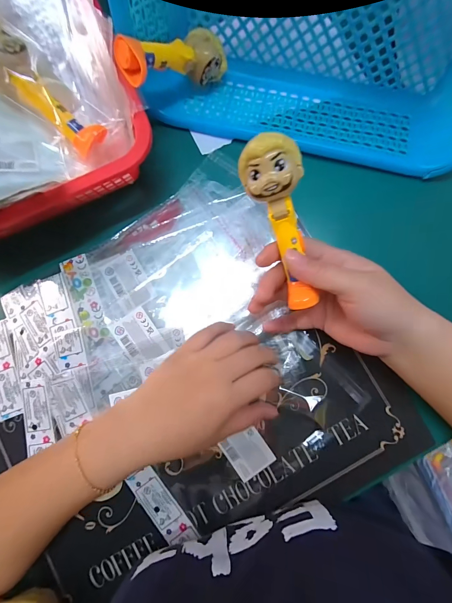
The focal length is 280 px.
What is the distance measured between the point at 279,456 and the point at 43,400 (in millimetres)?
241

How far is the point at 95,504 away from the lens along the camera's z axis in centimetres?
27.3

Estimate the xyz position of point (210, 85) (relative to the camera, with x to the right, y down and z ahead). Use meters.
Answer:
(-0.018, -0.247, 0.324)

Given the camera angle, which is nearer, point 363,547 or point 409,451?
point 363,547

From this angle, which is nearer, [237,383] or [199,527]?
[237,383]

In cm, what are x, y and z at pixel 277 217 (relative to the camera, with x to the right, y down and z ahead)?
(3.7, -6.0, 20.4)

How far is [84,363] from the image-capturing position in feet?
0.93

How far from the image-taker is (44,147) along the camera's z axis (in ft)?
0.92

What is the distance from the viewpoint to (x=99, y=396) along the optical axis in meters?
0.28

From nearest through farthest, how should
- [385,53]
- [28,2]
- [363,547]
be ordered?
[363,547] < [28,2] < [385,53]

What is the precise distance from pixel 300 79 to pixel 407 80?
114mm

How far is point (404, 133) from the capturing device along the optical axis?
12.27 inches

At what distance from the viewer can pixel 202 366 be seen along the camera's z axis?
0.761 feet

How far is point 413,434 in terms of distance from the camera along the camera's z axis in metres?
0.27

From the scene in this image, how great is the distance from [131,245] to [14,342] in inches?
6.20

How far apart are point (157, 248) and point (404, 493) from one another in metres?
0.85

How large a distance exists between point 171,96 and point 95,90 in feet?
0.27

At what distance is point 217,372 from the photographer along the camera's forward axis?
9.06 inches

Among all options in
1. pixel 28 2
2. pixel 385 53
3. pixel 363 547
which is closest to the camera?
pixel 363 547

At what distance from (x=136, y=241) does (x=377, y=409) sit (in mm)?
298

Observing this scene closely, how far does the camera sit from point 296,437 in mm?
280

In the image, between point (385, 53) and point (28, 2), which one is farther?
point (385, 53)

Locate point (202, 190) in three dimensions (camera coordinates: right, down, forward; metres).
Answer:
(-0.027, -0.122, 0.313)
